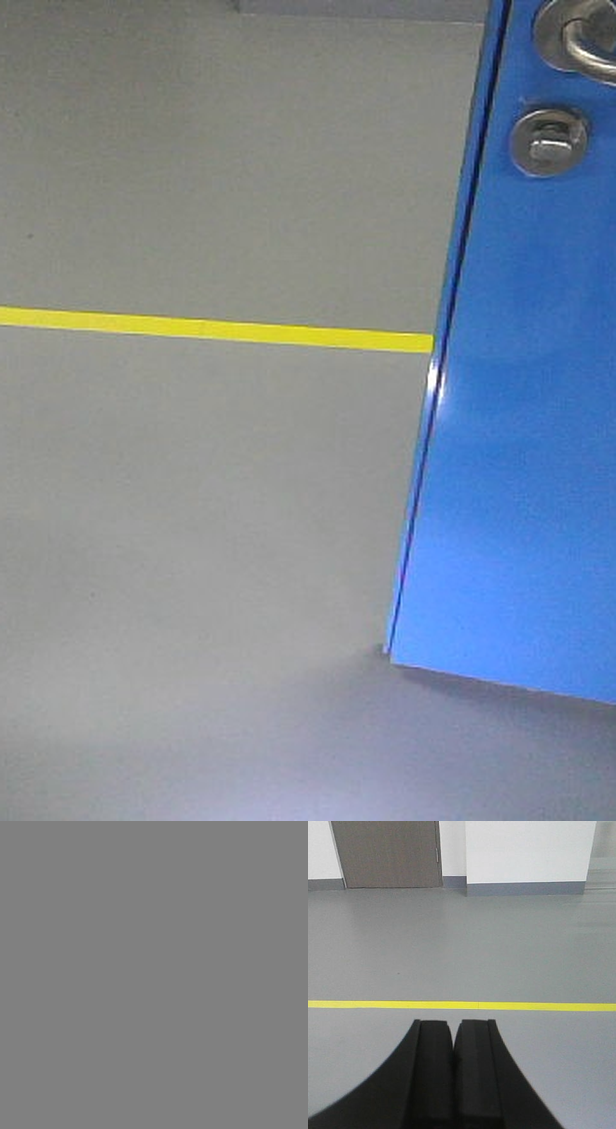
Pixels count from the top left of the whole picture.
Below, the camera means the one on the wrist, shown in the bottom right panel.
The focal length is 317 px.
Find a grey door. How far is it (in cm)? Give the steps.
Pixel: (386, 853)
Edges: (338, 854), (440, 854)
Span in pixels = 440 - 338 = 102 px
Actual span ≈ 93.3 cm
Depth = focal length × actual span / span in pixels = 317 × 93.3 / 102 = 290.0 cm
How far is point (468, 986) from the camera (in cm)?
164.5
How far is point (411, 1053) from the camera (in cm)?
10.3
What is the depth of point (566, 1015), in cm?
141.3
